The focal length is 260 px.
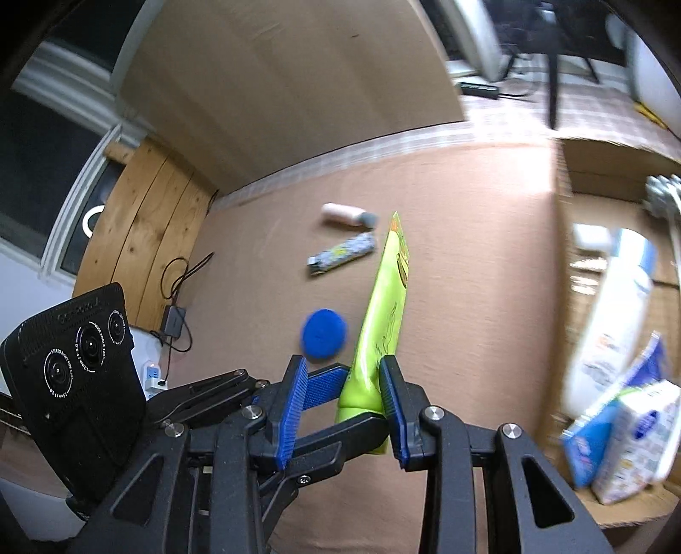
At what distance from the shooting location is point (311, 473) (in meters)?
0.078

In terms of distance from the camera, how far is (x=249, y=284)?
1.253ft

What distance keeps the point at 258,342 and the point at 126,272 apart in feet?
1.411

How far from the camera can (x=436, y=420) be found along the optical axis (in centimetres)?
7.3

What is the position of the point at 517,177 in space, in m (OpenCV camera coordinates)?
(0.173, -0.116, 0.196)

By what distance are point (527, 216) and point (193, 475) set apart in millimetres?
277

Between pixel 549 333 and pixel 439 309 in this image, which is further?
pixel 439 309

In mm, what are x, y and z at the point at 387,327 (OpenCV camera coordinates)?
(25, 17, 139)

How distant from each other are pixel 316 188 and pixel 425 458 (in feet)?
1.209

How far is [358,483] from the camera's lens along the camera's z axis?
19.6 centimetres

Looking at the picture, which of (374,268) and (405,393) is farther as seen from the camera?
(374,268)

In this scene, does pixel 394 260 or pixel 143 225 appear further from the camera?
pixel 143 225

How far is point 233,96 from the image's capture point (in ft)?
1.006

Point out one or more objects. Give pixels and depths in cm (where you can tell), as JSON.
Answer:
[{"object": "white bottle", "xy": [613, 315]}, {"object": "flat lime-green plastic tube", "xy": [385, 307], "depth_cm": 14.0}]

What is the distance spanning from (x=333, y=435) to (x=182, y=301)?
582 mm

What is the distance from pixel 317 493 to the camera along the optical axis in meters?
0.213

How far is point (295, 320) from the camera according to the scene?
0.993 feet

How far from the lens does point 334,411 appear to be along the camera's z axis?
236 mm
